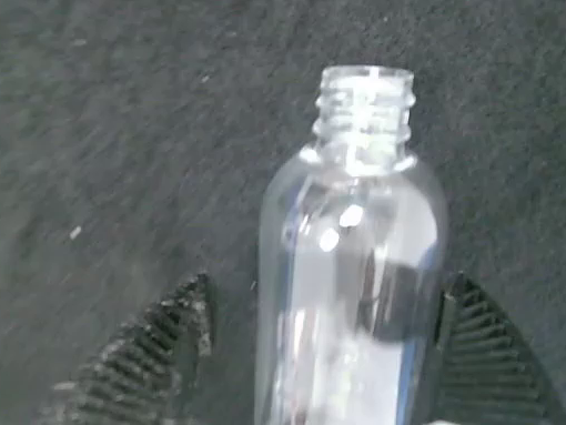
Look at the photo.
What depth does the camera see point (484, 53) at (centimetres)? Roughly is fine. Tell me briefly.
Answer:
Roughly 13 centimetres from the viewpoint.
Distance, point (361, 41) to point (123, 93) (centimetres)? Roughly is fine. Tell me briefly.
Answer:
Roughly 6 centimetres.
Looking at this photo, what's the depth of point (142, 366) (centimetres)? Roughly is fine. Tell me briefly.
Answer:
Roughly 10 centimetres.
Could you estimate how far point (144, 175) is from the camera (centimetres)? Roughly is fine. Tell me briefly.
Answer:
Roughly 13 centimetres from the viewpoint.
